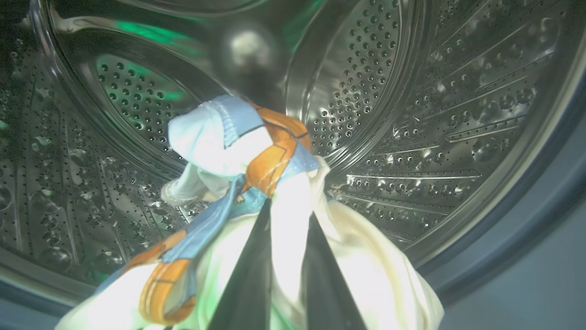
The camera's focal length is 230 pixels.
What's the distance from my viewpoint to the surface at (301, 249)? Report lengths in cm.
about 7.4 cm
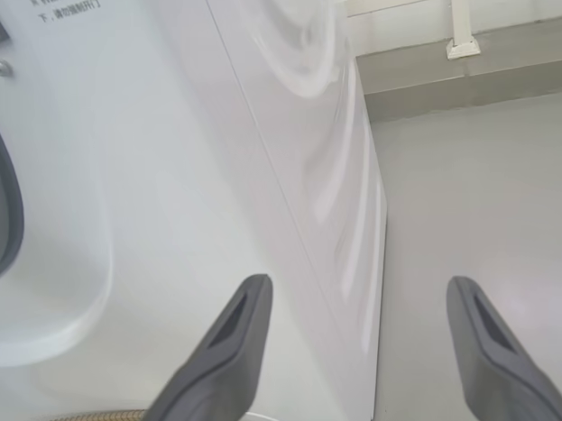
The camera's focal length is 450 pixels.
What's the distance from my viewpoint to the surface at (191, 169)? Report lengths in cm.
about 22.3 cm
